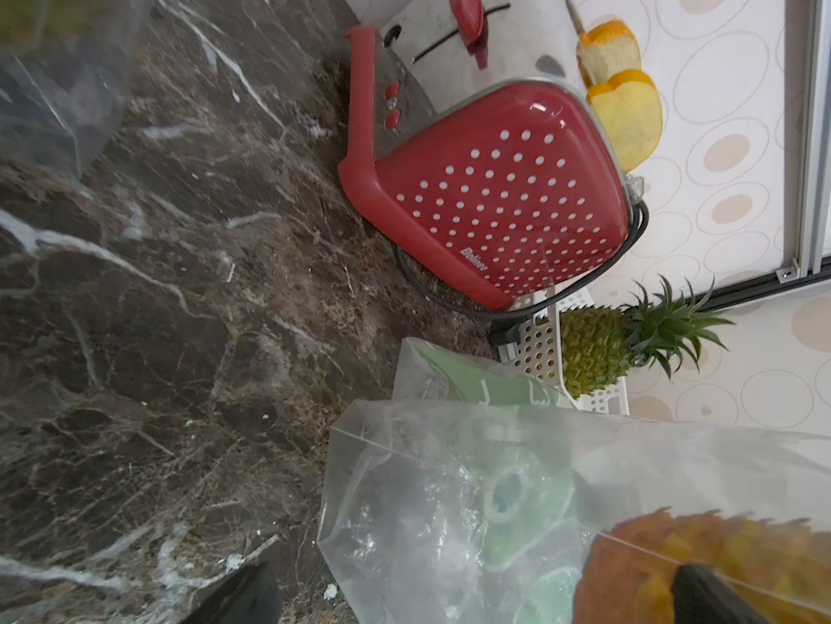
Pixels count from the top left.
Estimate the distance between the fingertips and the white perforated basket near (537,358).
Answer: My estimate: 401 millimetres.
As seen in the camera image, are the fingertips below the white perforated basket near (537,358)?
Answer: Yes.
